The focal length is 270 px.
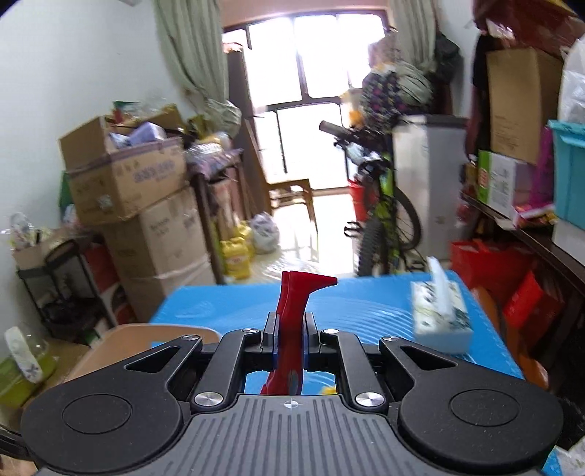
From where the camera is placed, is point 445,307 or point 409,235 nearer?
point 445,307

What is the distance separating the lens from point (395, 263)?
2.972 feet

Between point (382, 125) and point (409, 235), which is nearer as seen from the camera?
point (382, 125)

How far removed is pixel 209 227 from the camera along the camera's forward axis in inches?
52.65

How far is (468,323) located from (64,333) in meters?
1.311

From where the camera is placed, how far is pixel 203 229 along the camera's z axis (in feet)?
4.352

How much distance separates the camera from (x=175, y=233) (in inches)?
41.70

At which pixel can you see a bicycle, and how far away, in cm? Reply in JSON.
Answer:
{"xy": [384, 205], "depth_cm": 99.0}

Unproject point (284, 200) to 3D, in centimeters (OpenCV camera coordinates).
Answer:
(-5.8, -48.5, 229.8)

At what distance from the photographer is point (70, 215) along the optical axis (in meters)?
0.937

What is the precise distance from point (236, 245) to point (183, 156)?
0.610m

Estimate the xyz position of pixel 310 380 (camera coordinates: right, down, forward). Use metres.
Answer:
(0.028, 0.176, 0.368)

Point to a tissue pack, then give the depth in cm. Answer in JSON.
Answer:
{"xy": [442, 311], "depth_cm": 32.3}

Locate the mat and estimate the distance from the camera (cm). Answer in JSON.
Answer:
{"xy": [358, 311], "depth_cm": 49.3}

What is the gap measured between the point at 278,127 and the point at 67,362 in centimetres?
293.5

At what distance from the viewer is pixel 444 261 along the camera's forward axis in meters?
1.415

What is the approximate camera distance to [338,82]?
2579mm

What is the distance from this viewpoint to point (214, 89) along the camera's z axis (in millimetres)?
1616

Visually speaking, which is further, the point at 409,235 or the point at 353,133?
the point at 409,235

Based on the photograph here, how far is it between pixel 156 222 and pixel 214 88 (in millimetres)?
1262
